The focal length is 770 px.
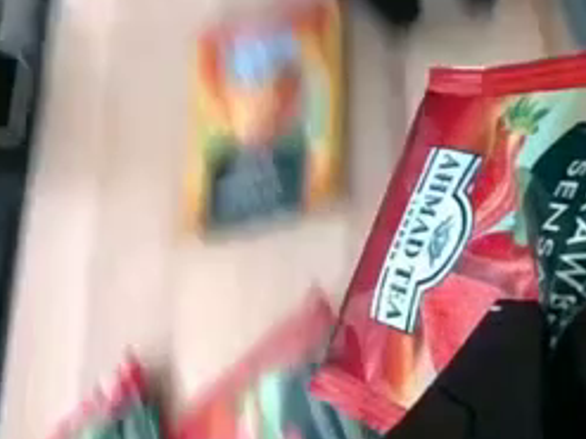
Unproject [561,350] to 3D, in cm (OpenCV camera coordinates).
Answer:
(3.1, 1.5, 8.5)

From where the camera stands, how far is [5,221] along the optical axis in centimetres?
35.0

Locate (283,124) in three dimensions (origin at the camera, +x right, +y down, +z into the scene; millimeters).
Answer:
(-2, -30, 252)

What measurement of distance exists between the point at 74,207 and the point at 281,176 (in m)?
0.110

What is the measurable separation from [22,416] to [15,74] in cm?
14.0

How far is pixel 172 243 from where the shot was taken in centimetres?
27.7

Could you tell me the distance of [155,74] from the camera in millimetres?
312

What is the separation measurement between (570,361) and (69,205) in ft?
0.881

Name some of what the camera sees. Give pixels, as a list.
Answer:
- red tea sachet (523, 219)

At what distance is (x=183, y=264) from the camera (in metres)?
0.270

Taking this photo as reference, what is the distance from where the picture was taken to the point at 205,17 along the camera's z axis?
303mm

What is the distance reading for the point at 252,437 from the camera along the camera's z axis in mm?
222

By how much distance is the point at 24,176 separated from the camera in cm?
35.1

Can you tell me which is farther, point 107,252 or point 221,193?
point 107,252

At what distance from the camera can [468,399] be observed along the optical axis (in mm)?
72

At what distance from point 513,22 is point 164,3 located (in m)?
0.163

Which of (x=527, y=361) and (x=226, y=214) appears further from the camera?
(x=226, y=214)

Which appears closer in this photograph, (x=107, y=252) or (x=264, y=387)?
(x=264, y=387)
